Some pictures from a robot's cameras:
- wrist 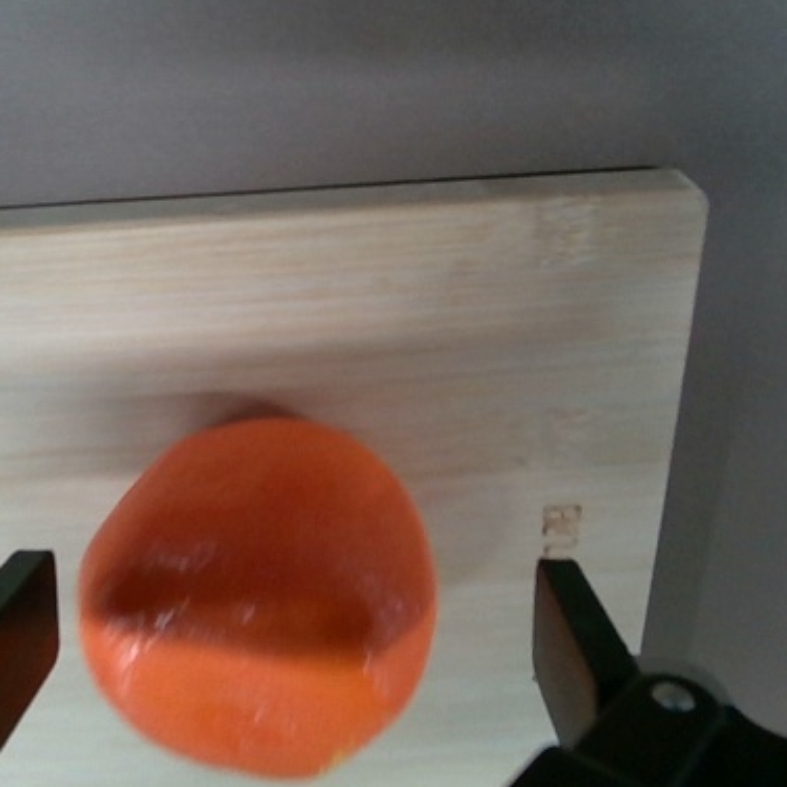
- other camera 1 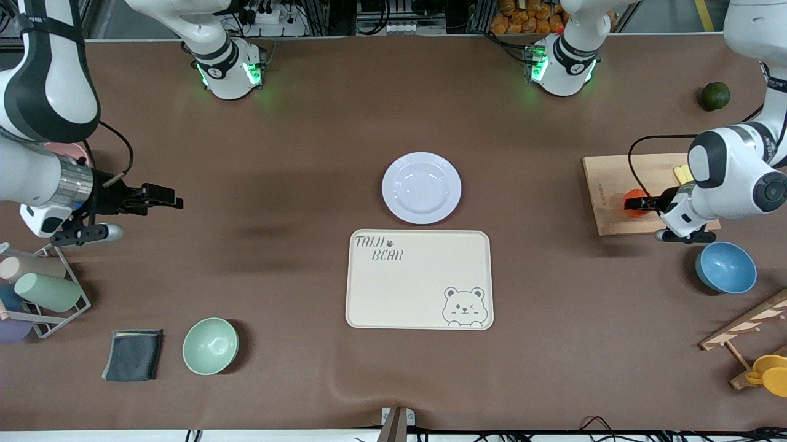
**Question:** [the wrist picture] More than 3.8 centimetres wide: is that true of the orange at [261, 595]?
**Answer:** yep

